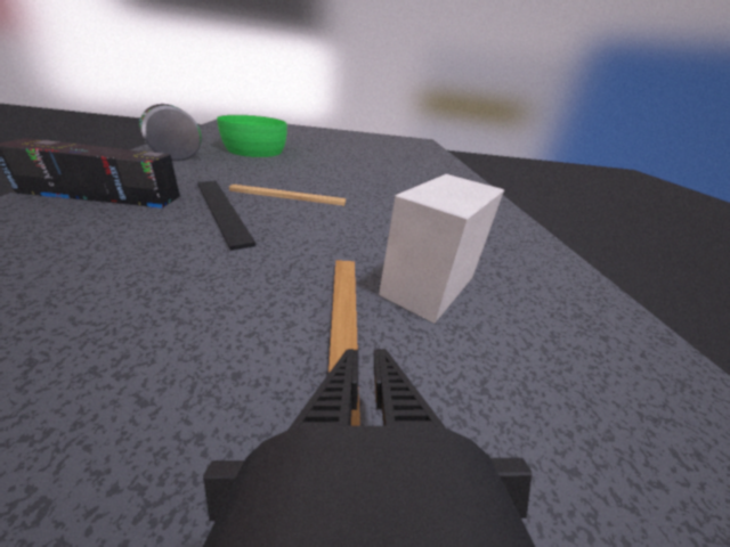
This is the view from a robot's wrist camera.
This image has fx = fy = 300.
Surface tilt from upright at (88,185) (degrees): 0
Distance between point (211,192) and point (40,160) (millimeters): 169
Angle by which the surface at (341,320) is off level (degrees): 0
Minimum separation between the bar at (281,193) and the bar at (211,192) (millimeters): 11
